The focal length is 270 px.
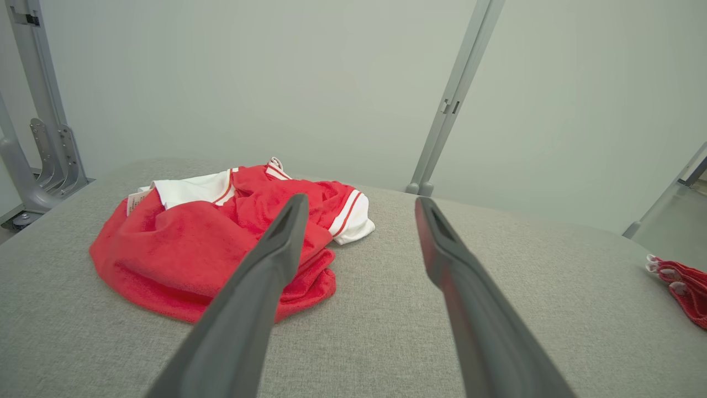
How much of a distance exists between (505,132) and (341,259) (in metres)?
0.693

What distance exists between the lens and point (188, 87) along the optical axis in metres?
0.634

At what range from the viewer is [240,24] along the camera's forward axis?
0.574 meters

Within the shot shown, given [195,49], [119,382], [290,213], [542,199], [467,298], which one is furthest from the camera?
[542,199]

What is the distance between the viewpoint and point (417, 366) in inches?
8.89

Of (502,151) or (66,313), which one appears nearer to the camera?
(66,313)

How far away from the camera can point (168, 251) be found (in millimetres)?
220

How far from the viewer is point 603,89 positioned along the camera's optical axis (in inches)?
28.21

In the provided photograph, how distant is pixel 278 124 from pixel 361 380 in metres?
0.619

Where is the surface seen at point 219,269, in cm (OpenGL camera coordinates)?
(-11.0, -6.4, -21.8)

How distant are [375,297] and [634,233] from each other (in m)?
1.313

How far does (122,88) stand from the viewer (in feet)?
2.038

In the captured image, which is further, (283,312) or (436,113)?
(436,113)

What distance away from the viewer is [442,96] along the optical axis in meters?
0.688

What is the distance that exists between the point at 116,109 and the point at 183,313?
69.9cm

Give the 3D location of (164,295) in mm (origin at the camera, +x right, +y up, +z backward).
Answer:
(-155, -86, -216)

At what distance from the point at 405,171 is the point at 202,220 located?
630 mm

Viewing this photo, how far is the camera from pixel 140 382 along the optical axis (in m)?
0.175

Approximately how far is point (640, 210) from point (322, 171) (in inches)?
47.34

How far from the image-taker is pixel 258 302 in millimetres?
66

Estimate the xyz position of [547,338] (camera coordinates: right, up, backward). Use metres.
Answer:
(0.205, -0.155, -0.273)

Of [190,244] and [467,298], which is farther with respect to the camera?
[190,244]

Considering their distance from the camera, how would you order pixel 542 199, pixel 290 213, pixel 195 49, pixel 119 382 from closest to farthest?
pixel 290 213
pixel 119 382
pixel 195 49
pixel 542 199
